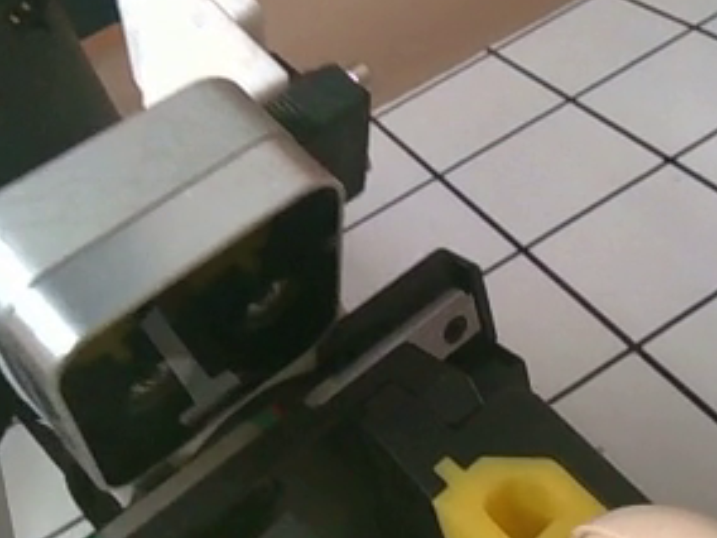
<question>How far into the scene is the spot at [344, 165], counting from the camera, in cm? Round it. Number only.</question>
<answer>14</answer>
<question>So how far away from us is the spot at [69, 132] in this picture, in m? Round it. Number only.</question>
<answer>0.20</answer>
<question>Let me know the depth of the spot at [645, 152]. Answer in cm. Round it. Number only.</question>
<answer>56</answer>
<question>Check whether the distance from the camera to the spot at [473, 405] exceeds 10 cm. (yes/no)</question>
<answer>Yes.</answer>
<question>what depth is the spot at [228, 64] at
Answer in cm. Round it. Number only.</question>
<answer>14</answer>
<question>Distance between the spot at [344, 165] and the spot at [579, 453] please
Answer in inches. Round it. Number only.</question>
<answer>2</answer>
